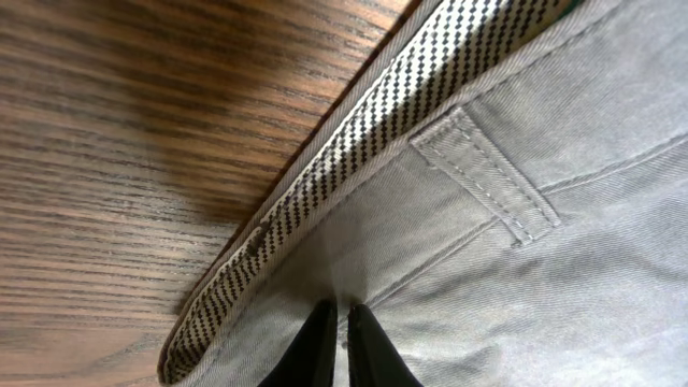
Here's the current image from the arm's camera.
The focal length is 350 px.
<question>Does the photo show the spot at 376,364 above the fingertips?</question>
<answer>No.</answer>
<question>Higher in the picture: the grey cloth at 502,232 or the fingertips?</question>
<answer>The grey cloth at 502,232 is higher in the picture.</answer>
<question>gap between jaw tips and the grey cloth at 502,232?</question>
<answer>4.8 centimetres, roughly.</answer>
